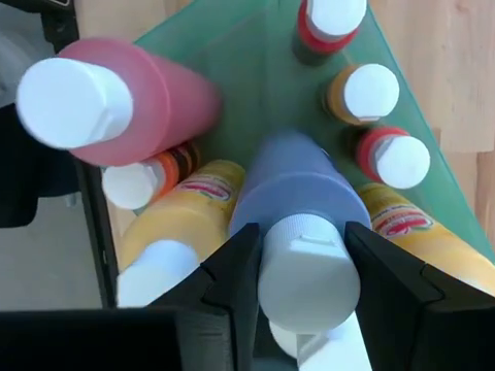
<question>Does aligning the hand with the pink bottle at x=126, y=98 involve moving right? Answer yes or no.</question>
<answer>No</answer>
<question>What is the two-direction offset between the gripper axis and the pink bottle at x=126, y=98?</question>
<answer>Left: 2.5 inches, up: 1.7 inches</answer>
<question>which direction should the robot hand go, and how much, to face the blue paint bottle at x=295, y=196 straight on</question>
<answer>Left: 0.2 inches, up: 0.5 inches</answer>
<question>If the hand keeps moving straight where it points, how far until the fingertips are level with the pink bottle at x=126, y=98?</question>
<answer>~1.0 inches</answer>
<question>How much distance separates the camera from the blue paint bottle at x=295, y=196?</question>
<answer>~4.3 inches</answer>
